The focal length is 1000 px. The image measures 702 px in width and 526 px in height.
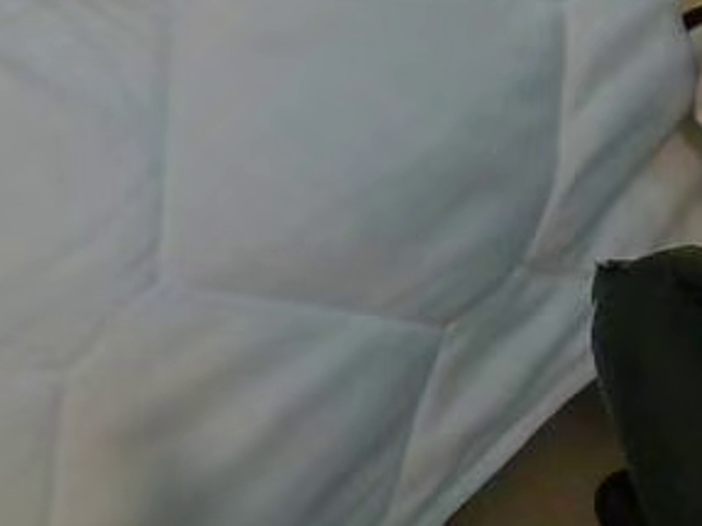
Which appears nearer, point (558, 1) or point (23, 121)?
point (23, 121)

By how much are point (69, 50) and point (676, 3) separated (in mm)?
181

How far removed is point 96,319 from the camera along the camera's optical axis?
0.785 feet

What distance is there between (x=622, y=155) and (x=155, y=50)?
0.490ft

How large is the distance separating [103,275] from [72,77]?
5.5 cm

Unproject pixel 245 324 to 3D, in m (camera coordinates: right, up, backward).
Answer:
(-0.027, -0.016, -0.251)

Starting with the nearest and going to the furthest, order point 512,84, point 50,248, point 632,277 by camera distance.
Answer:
point 632,277
point 50,248
point 512,84

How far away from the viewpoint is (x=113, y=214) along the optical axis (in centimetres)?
24.5

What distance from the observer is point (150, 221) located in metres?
0.247

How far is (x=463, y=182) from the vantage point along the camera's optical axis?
0.275 metres

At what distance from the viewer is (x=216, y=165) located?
0.253 meters

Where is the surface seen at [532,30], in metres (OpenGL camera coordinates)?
(0.049, 0.064, -0.282)

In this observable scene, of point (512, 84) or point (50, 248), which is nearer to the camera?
point (50, 248)

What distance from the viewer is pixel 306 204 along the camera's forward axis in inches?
10.14

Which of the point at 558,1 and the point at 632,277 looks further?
the point at 558,1

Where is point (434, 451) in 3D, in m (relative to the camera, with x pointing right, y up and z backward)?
(0.023, -0.056, -0.310)

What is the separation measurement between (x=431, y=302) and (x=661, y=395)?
18.8 cm

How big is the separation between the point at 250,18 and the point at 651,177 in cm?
14.4

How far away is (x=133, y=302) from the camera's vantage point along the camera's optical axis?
0.242 meters

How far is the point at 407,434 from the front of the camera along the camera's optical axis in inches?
11.68

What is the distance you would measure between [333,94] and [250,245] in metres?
0.046

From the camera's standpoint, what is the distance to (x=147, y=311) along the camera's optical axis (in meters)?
0.243

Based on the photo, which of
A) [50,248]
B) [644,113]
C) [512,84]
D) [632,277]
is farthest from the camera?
[644,113]
